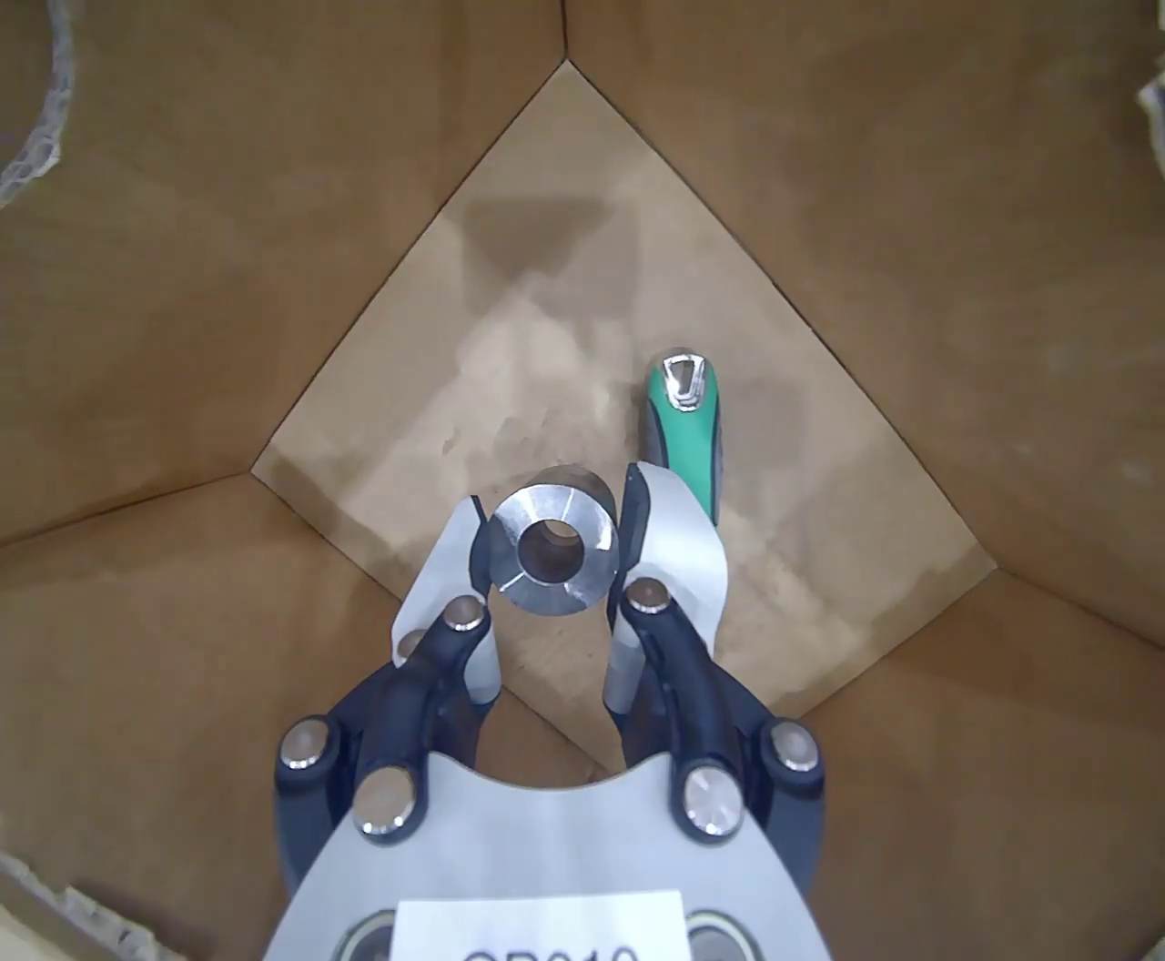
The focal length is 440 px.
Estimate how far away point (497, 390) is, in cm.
19.4
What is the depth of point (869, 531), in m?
0.20
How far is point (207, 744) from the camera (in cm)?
11.6
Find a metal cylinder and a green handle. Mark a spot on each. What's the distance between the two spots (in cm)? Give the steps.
Metal cylinder: pixel (535, 571), depth ~ 12.2 cm
Green handle: pixel (681, 439), depth ~ 16.8 cm
Gap across the image ~ 6.5 cm
Depth gap = 16.8 - 12.2 = 4.6 cm
Straight-line distance = sqrt(gap across the image**2 + depth gap**2) = sqrt(6.5**2 + 4.6**2) = 8.0 cm
